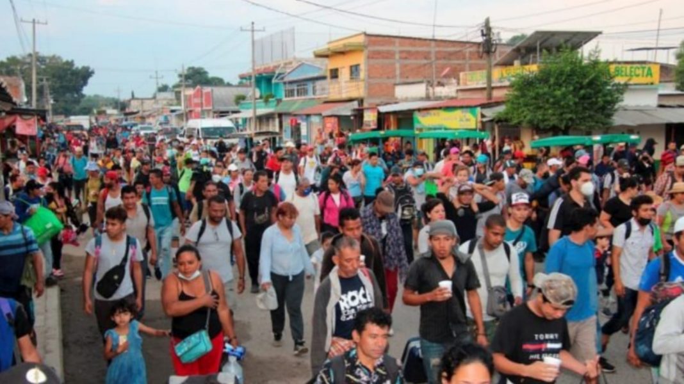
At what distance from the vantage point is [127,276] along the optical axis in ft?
22.2

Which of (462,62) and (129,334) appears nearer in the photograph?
(129,334)

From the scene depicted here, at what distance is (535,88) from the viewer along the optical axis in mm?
24922

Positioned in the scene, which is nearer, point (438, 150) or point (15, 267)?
point (15, 267)

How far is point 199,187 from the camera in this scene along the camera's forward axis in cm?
1128

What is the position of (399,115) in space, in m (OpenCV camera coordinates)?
(3.00, -4.01, 37.75)

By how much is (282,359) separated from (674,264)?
13.1 ft

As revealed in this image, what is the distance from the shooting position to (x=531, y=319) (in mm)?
4305

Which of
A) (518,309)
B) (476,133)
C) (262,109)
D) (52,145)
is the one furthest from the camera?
(262,109)

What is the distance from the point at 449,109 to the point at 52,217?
22.4m

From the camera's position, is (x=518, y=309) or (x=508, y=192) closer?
(x=518, y=309)

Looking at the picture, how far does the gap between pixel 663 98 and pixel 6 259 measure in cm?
2945

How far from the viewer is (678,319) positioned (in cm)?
432

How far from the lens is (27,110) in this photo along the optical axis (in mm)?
25266

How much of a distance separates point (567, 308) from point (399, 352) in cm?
367

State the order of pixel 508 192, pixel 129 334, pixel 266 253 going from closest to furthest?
1. pixel 129 334
2. pixel 266 253
3. pixel 508 192

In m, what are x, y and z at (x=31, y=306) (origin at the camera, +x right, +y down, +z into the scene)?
(-2.99, 1.10, 6.93)

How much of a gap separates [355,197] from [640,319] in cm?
910

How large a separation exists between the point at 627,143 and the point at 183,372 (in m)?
16.8

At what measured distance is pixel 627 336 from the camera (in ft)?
26.1

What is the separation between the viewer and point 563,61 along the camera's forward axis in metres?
25.2

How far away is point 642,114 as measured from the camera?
2644 cm

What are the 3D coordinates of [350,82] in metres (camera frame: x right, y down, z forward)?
(0.58, -7.31, 47.94)
